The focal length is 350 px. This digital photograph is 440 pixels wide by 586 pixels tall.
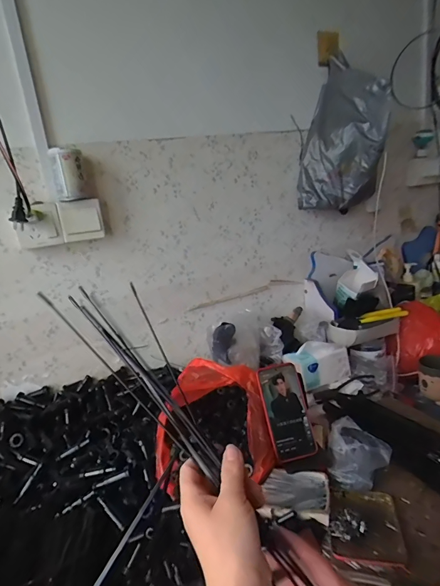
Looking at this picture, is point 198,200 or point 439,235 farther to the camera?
point 439,235

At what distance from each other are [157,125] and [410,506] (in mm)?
1210

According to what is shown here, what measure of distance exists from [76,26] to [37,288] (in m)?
0.86

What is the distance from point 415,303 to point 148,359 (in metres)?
0.76

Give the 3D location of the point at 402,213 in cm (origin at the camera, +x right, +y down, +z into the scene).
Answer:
(64.6, -28.3, 123.4)

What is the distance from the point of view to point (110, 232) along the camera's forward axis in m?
0.83

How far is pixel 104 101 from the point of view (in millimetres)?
1192

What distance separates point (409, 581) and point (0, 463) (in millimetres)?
679

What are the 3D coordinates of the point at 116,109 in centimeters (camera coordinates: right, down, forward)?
(-35.5, -63.1, 120.0)

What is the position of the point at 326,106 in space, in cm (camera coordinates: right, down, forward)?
(28.9, -50.7, 94.8)

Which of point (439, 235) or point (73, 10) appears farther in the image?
point (439, 235)

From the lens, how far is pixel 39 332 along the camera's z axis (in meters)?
0.81

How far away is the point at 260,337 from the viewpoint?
3.023 ft

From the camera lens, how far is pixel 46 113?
71.8cm

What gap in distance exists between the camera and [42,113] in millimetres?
715

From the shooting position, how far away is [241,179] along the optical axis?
941 mm

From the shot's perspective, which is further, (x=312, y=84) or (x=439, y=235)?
(x=439, y=235)

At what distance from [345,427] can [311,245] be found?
0.57 metres

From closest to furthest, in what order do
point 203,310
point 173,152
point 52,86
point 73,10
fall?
point 173,152, point 203,310, point 73,10, point 52,86

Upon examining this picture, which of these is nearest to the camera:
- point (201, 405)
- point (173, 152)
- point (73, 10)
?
point (201, 405)

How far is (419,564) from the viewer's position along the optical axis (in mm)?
475

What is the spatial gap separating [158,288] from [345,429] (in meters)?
0.54

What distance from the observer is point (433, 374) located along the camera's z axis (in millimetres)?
874
